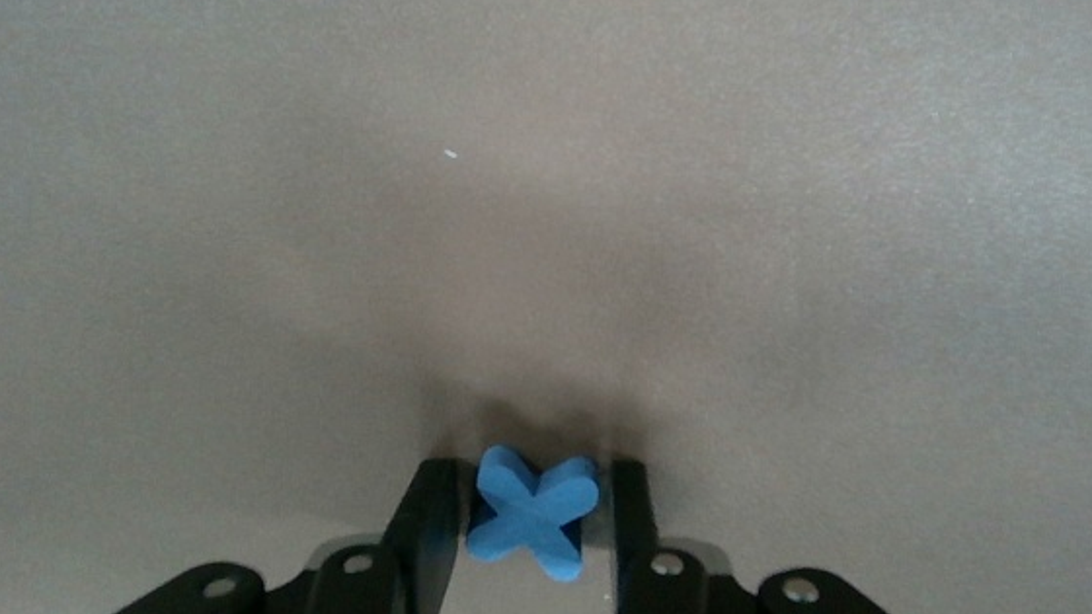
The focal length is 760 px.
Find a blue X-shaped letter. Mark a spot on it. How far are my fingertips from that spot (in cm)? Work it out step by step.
Where the fingertips would meet: pixel (528, 533), depth: about 16.4 cm
Blue X-shaped letter: pixel (525, 509), depth: about 14.7 cm
Forward = object depth - fingertip depth = 14.7 - 16.4 = -1.7 cm
Right of the fingertips: about 0.1 cm
Down from the fingertips: about -1.1 cm
Distance = sqrt(forward^2 + right^2 + down^2) = sqrt((-1.7)^2 + 0.1^2 + (-1.1)^2) = 2.0 cm
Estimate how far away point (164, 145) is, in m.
0.142
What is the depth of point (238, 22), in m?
0.137
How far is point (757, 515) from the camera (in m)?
0.156
